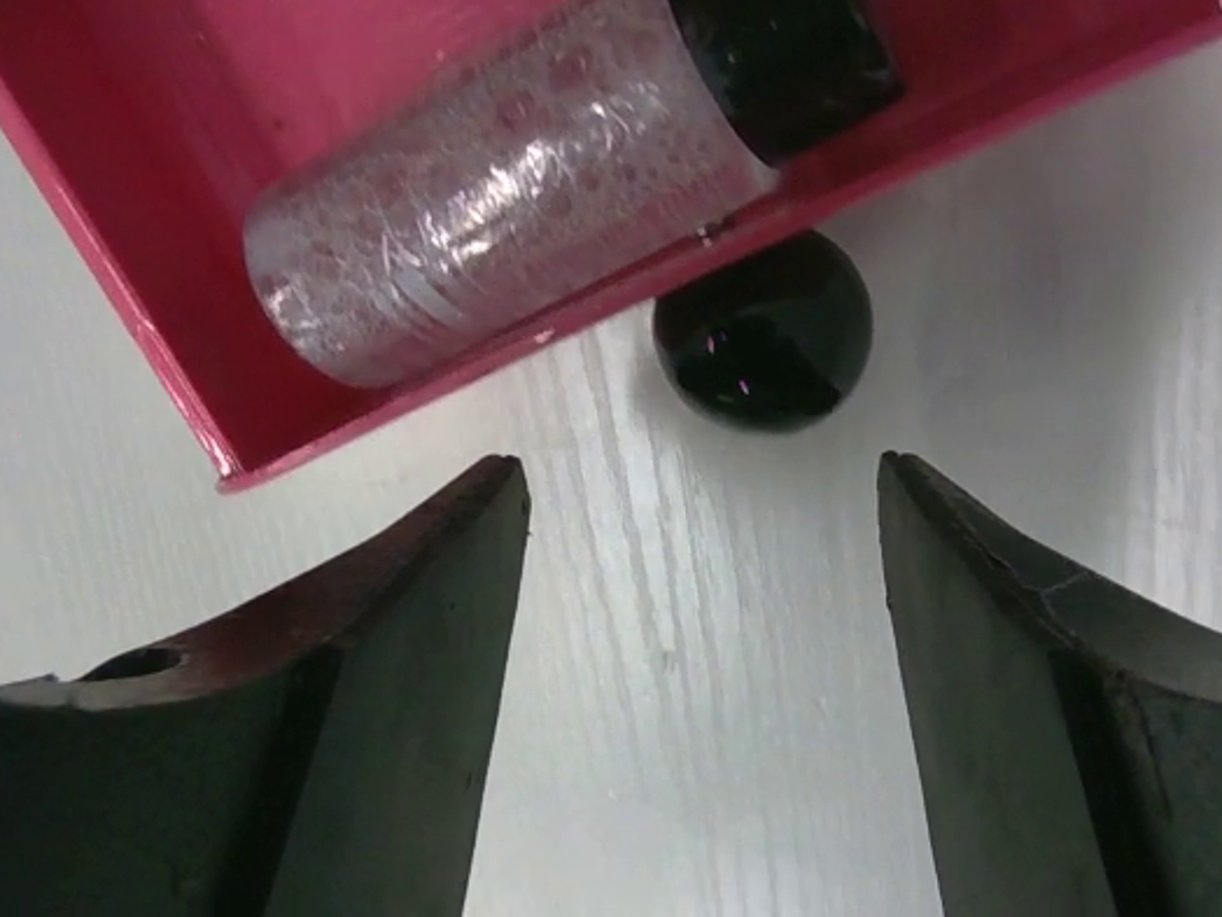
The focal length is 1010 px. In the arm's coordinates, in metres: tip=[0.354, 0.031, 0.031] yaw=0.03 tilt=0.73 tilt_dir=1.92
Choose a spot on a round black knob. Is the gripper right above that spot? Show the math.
Round black knob: pixel (763, 327)
Going straight down, the gripper lands at: (732, 434)
Error right in the image ~ 0.012 m
Error up in the image ~ 0.024 m
Image right, in the arm's axes = (cos(yaw), sin(yaw)) = (cos(0.03), sin(0.03)) = (1.000, 0.030)
Image up, in the arm's axes = (-sin(yaw), cos(yaw)) = (-0.030, 1.000)
Move = error right * image right + error up * image up = 0.012 * (1.000, 0.030) + 0.024 * (-0.030, 1.000) = (0.011, 0.024) m
Goal = tip + move = (0.354, 0.031) + (0.011, 0.024) = (0.365, 0.055) m
Length of the move = sqrt(0.011**2 + 0.024**2) = 0.026 m
Lined up (within 0.02 m)? 0.026 >= 0.02, so no
